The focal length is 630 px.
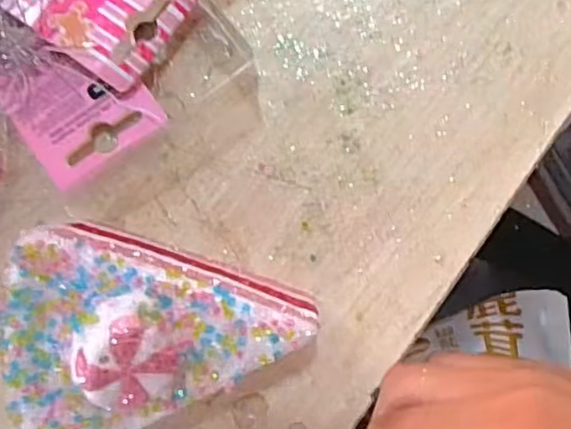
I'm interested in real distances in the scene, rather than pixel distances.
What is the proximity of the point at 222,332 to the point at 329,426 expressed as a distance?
7.3cm

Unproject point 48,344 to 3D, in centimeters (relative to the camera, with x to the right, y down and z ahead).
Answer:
(-6.5, 3.5, 17.7)

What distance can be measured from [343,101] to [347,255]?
0.055 m

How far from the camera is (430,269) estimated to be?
222mm

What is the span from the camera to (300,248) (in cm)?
22.4

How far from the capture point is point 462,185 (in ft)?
0.721

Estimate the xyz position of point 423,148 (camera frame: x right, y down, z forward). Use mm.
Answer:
(49, -24, 220)

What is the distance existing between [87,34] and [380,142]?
0.108m

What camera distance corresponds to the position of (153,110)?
22.2 centimetres

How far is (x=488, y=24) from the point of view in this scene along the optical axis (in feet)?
0.711

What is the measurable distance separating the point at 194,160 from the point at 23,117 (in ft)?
0.202

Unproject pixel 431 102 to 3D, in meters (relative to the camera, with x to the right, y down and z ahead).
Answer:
(0.052, -0.040, 0.219)

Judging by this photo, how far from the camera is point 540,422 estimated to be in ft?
0.578

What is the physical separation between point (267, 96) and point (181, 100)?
0.031 m

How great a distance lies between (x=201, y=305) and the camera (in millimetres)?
176

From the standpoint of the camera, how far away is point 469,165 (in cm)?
21.9

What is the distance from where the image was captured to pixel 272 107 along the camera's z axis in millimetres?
222

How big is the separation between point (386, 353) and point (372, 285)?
24 mm
